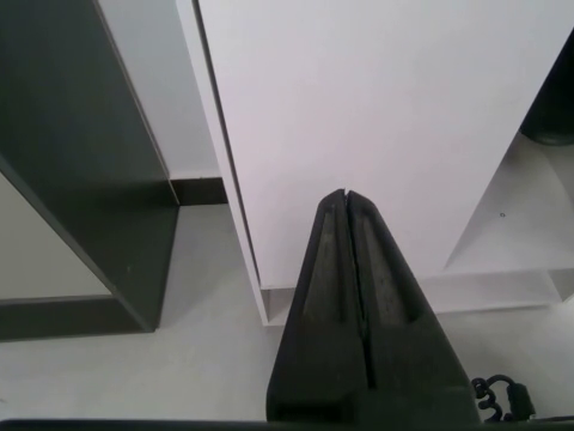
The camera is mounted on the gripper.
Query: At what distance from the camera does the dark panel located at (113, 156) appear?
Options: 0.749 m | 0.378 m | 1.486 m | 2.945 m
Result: 0.378 m
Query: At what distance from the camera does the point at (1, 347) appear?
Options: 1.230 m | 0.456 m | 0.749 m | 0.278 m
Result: 0.456 m
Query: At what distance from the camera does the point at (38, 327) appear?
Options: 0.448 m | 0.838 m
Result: 0.448 m
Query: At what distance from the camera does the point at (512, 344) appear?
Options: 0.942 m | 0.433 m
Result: 0.433 m
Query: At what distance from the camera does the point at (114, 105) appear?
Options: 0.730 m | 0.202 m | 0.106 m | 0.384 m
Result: 0.384 m
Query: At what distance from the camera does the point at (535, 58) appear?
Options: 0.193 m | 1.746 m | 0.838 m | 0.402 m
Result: 0.193 m
